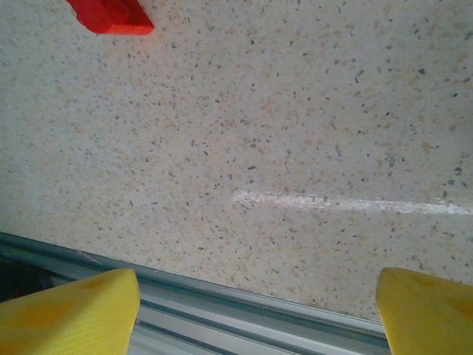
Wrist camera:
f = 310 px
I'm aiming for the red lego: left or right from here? left
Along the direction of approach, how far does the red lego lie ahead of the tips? about 12.2 cm
